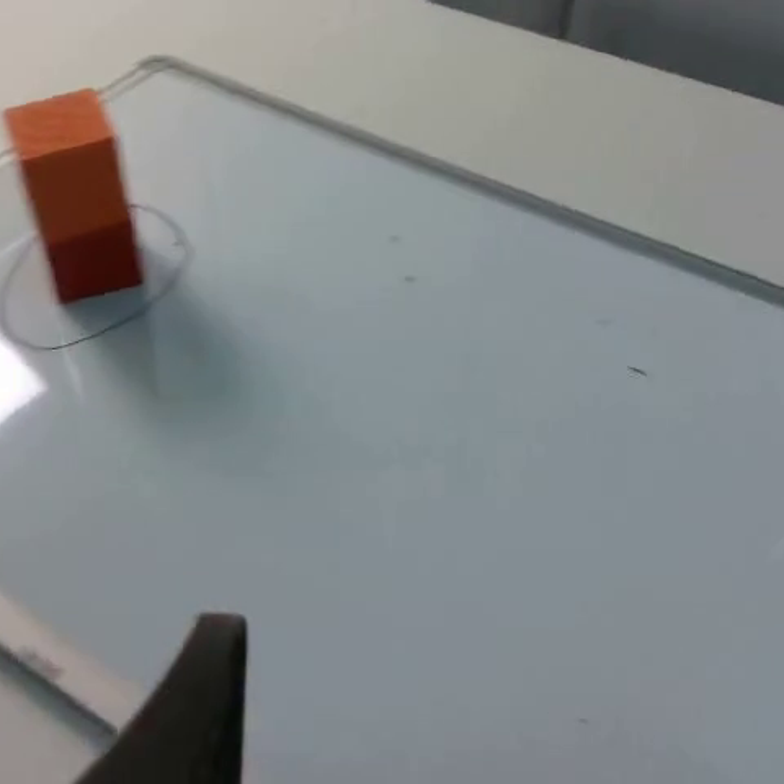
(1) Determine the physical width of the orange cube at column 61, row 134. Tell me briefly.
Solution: The orange cube at column 61, row 134 is approximately 4.6 cm in width.
